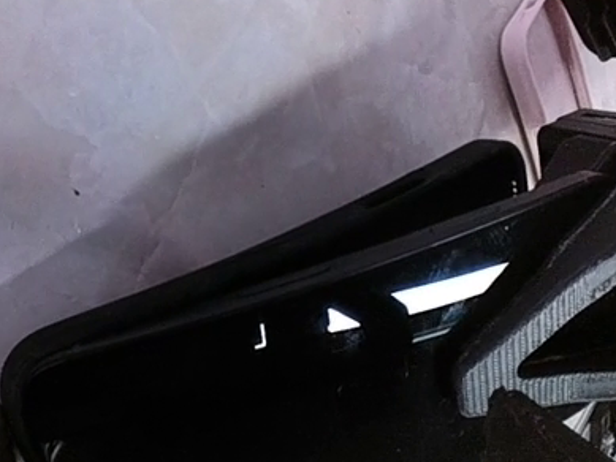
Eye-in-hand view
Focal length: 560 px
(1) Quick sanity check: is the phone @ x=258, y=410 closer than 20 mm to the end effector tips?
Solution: yes
